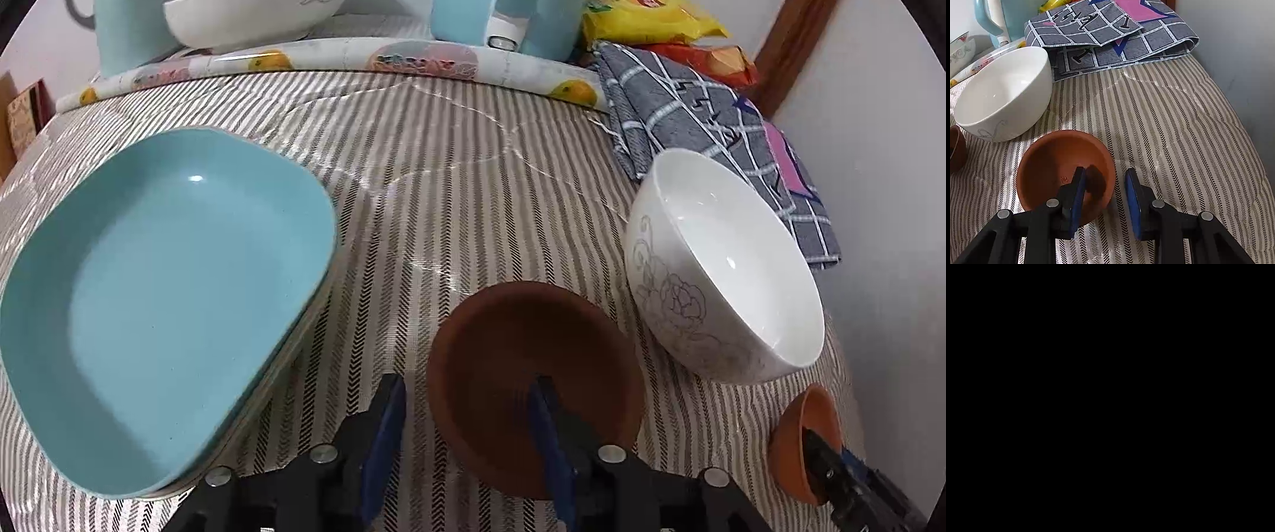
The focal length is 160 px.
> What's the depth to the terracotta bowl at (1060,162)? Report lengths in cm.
12.5 cm
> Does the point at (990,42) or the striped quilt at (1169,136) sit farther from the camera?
the point at (990,42)
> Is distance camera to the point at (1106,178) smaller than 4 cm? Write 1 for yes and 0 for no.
0
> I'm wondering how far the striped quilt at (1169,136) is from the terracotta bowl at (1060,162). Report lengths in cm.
10.1 cm
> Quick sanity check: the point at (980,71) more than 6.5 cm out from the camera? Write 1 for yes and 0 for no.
1
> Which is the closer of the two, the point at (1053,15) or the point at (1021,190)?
the point at (1021,190)
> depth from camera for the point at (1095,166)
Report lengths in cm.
11.8 cm
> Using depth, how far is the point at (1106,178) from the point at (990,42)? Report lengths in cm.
59.8 cm
